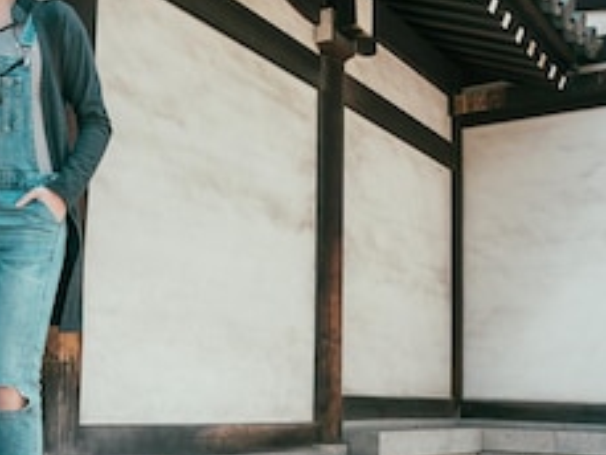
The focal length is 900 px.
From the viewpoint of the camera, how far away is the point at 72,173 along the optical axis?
2.41 metres

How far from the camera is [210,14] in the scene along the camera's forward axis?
5795 millimetres

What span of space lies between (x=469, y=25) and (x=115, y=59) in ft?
12.3

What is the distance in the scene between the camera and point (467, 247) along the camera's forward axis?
9046 mm

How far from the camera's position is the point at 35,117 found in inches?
97.6

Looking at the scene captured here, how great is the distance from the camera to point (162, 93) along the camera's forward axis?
213 inches

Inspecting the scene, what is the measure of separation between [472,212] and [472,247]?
350 millimetres

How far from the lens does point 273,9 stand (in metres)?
6.55

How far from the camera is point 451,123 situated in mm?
9246

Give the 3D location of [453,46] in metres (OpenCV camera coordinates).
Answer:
(1.42, -1.70, 8.55)

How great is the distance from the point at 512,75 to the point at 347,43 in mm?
2451

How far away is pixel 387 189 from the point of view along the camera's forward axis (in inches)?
314

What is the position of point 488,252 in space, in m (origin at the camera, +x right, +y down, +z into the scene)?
(1.82, 0.25, 8.92)

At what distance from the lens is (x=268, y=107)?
20.9 feet

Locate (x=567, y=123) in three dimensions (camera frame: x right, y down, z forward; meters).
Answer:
(2.51, -0.99, 8.64)

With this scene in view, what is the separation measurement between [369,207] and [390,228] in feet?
1.30
